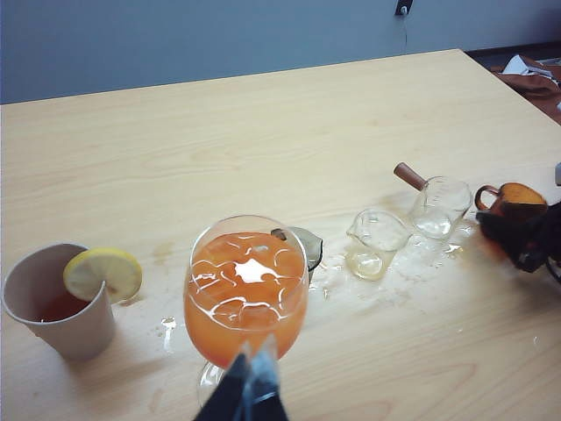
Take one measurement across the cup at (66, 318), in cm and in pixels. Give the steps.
Real size ≈ 10.5 cm
Endpoints: (32, 254), (88, 358)
Apparent size = sqrt((88 - 32)^2 + (358 - 254)^2) = 118 px
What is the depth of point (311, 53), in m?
1.989
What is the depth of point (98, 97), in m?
0.629
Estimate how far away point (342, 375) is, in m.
0.383
